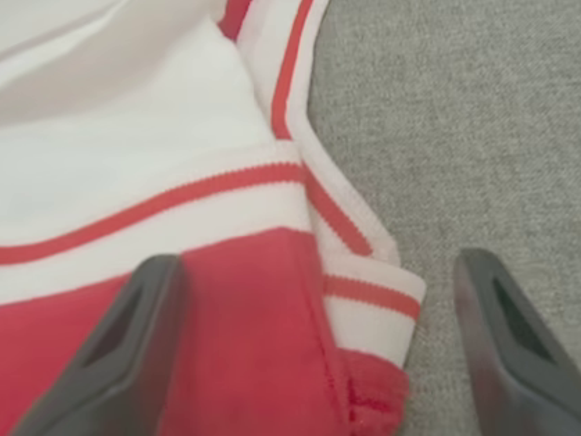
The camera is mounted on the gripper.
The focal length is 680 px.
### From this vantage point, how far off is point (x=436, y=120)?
15.7 centimeters

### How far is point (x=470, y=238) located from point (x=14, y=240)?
9.8 centimeters

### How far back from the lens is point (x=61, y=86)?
18.0 centimeters

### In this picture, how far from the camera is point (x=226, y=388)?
11.9 centimeters

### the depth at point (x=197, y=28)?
18.9 centimeters

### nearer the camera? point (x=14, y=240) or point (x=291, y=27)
Point (x=14, y=240)

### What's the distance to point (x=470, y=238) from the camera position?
13.4 centimeters

